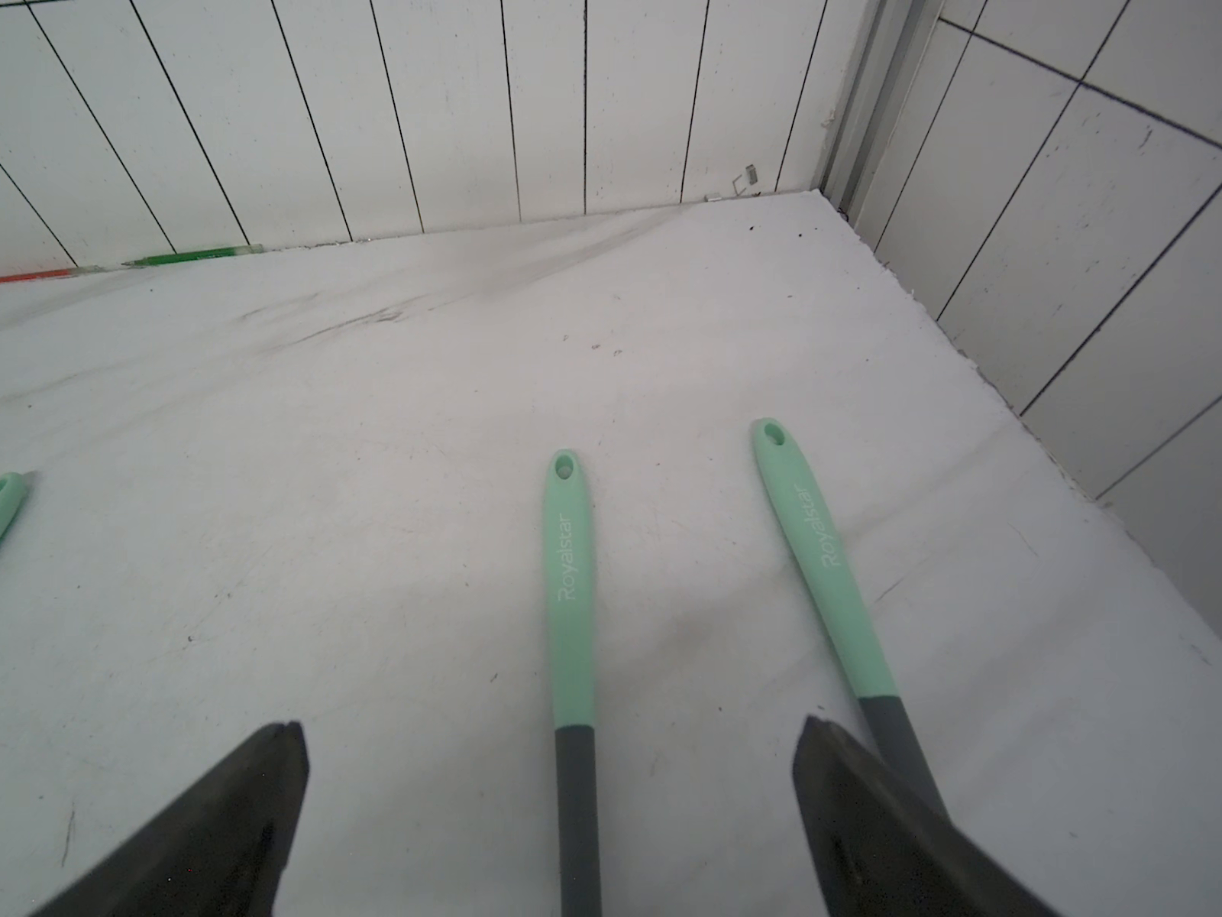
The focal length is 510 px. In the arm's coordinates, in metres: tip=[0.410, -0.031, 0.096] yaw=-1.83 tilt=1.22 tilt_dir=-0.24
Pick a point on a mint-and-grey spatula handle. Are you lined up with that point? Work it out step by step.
Mint-and-grey spatula handle: pixel (568, 604)
Where the gripper would land if it went straight down: (560, 828)
Error right in the image ~ 0.003 m
Error up in the image ~ 0.063 m
Image right, in the arm's axes = (cos(yaw), sin(yaw)) = (cos(-1.83), sin(-1.83)) = (-0.256, -0.967)
Image up, in the arm's axes = (-sin(yaw), cos(yaw)) = (0.967, -0.256)
Move = error right * image right + error up * image up = 0.003 * (-0.256, -0.967) + 0.063 * (0.967, -0.256) = (0.060, -0.019) m
New position = tip + move = (0.410, -0.031) + (0.060, -0.019) = (0.470, -0.050) m
Length of the move = sqrt(0.060**2 + (-0.019)**2) = 0.063 m
Lined up (within 0.02 m)? 0.063 >= 0.02, so no
